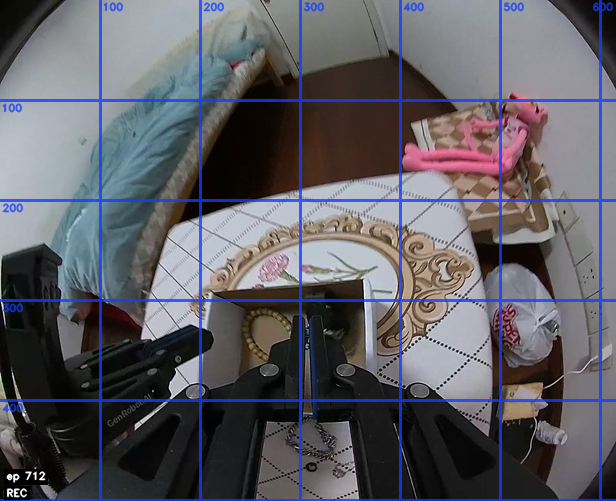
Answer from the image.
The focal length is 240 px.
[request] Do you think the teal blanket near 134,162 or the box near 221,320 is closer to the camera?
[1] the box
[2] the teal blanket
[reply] [1]
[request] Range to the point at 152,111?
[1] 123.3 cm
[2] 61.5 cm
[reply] [1]
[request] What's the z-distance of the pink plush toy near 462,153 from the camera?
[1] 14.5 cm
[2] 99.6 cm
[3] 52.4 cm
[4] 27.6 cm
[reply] [3]
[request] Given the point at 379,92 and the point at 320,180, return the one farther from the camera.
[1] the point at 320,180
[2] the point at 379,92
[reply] [2]
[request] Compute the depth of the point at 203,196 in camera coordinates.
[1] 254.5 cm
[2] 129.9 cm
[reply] [2]
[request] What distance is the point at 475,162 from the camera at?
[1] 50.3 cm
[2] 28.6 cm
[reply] [1]
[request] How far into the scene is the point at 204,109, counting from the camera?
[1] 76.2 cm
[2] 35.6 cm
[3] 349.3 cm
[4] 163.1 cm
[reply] [1]
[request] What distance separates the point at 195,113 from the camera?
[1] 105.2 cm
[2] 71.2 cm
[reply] [2]
